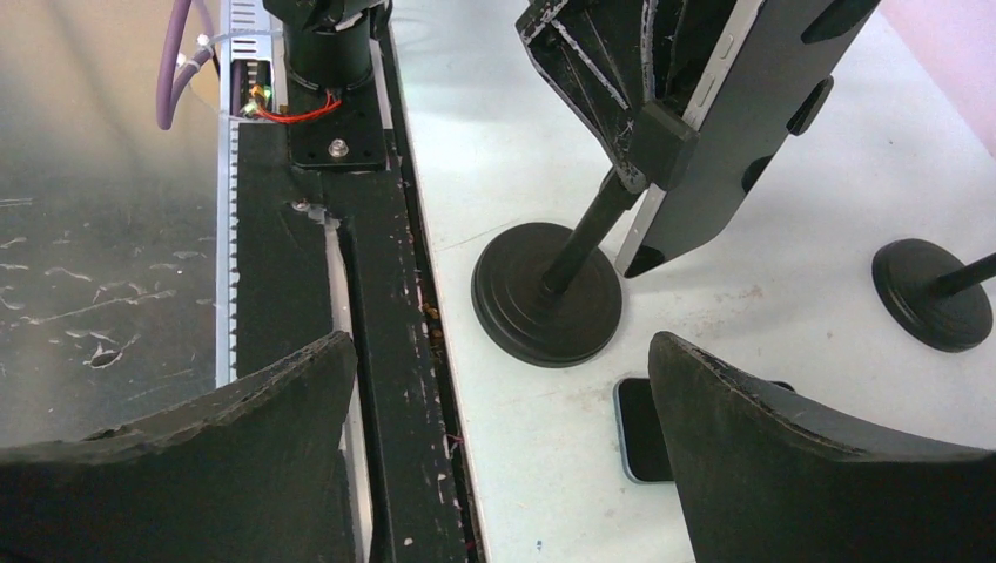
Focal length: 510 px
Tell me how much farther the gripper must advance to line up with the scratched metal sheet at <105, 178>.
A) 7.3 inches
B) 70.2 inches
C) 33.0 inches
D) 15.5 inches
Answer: A) 7.3 inches
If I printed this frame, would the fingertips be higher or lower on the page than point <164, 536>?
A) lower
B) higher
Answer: B) higher
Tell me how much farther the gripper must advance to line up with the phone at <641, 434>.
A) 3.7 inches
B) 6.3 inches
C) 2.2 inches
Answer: C) 2.2 inches
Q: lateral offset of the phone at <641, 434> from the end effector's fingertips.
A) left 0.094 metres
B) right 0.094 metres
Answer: B) right 0.094 metres
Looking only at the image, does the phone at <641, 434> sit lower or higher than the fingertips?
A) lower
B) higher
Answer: A) lower
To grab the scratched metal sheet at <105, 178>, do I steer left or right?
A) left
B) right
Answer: A) left
